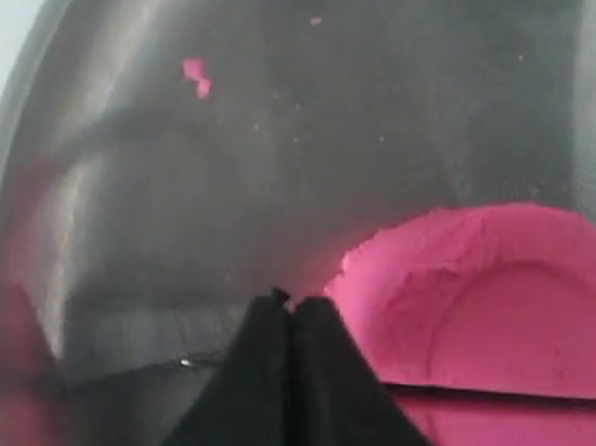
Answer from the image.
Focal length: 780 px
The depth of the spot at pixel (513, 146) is 0.185 m.
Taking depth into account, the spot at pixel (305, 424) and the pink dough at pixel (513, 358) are 0.073 m apart.
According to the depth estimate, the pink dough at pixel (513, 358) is 0.149 m from the camera.
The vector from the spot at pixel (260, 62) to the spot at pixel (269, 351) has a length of 0.086 m.
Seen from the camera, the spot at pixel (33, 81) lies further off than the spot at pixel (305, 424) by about 0.054 m.
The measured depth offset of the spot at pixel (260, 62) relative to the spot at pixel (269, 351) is 0.069 m.
